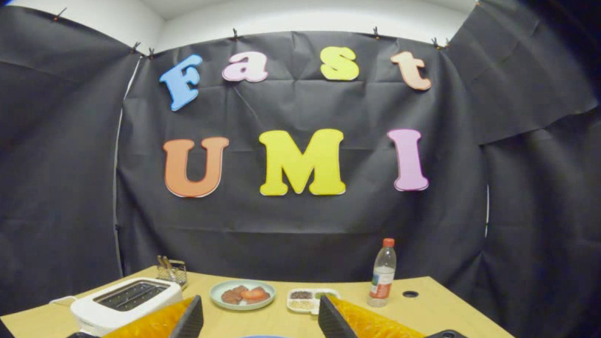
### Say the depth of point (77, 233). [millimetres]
636

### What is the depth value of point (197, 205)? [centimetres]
96.2

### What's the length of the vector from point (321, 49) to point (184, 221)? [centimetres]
117.9

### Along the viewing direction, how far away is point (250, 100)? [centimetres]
105.6

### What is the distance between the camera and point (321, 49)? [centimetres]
108.0

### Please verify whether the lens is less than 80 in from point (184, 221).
yes

